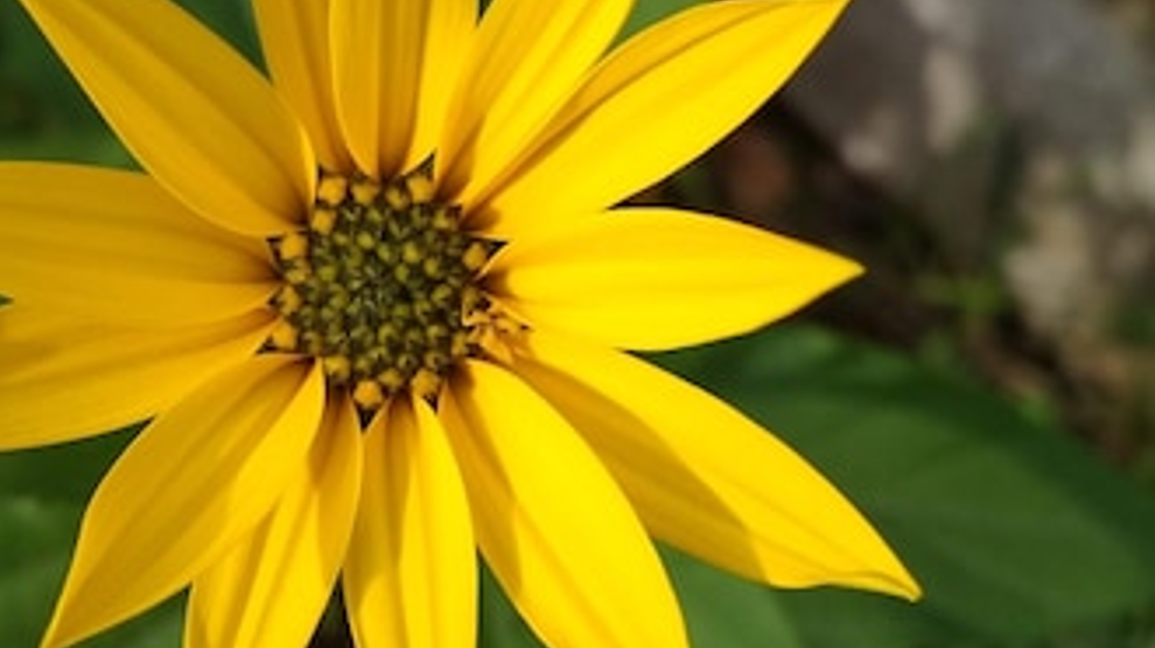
Relative to the camera, the yellow petal at <36, 380> sits at a depth of 8.7 inches.
The z-distance from the camera to the flower disc florets is 9.6 inches.
From the image, the width of the flower disc florets is estimated at 0.7 inches.
